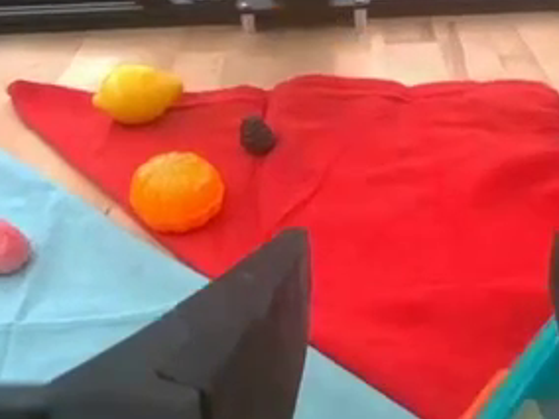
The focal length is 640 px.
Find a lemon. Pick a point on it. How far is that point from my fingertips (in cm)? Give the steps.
Where the fingertips would meet: at (425, 275), depth ≈ 10.9 cm
Lemon: at (138, 93), depth ≈ 45.7 cm
Forward = object depth − fingertip depth = 45.7 − 10.9 = 34.8 cm
Right of the fingertips ≈ -17.2 cm
Down from the fingertips ≈ -7.1 cm
Total distance = √(forward² + right² + down²) = √(34.8² + (-17.2)² + (-7.1)²) = 39.5 cm
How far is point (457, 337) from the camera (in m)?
0.311
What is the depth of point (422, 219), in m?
0.376
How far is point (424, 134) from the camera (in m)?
0.450
